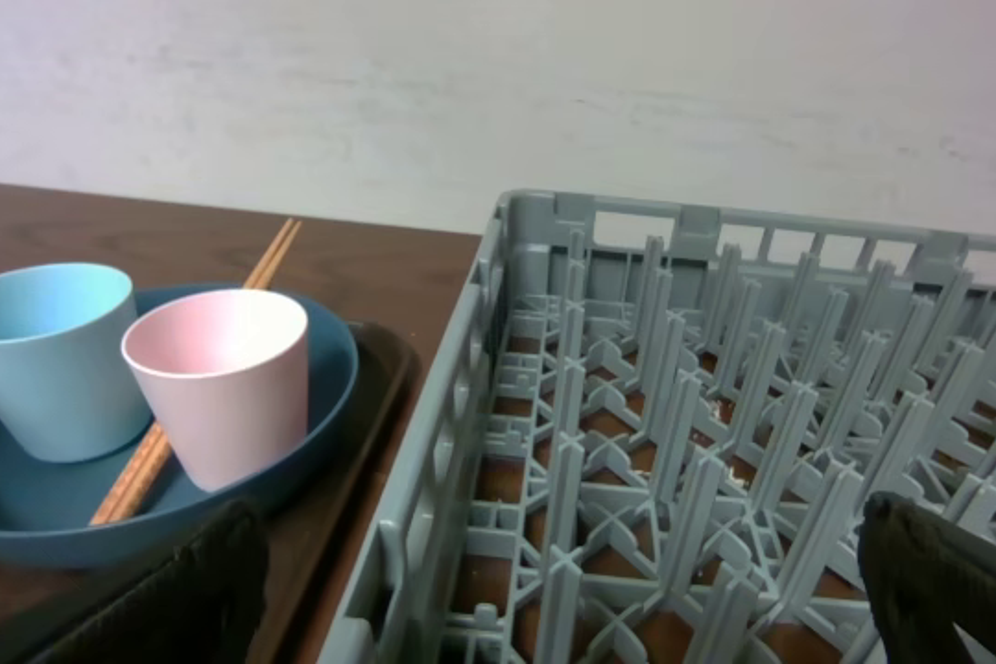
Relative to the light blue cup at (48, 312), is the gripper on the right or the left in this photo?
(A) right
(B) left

(A) right

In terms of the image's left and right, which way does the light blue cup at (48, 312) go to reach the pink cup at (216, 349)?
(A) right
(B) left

(A) right

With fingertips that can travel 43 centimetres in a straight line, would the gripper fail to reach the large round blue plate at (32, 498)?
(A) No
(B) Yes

(A) No

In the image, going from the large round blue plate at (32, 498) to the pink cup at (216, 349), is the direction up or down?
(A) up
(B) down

(A) up

